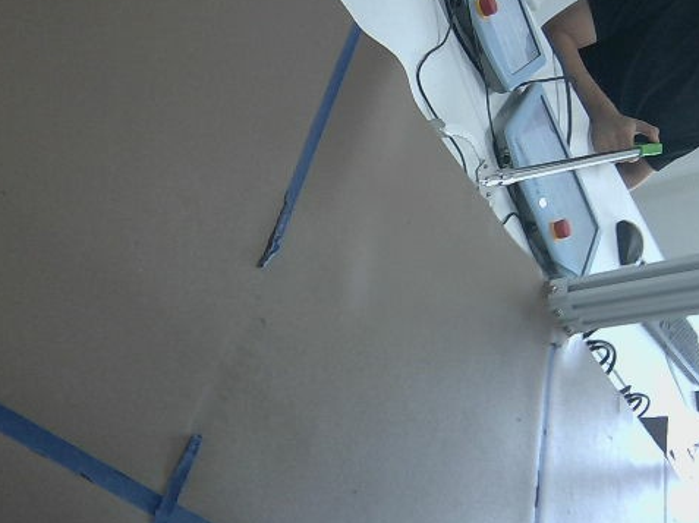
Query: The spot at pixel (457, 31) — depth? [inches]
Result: 38 in
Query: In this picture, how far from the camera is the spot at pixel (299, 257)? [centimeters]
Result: 44 cm
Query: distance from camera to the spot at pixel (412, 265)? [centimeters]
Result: 54 cm
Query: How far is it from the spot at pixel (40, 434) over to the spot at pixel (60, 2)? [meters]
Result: 0.21 m
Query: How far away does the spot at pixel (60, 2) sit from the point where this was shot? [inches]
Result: 13 in
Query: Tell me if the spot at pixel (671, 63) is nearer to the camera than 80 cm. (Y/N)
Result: N
